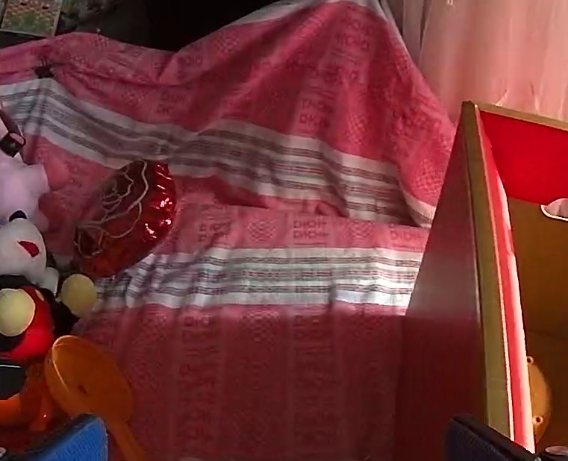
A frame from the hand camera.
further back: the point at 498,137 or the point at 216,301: The point at 216,301.
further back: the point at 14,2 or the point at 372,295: The point at 14,2.
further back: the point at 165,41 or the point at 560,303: The point at 165,41.
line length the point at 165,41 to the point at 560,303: 62.0 cm.
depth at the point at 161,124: 69.4 cm.
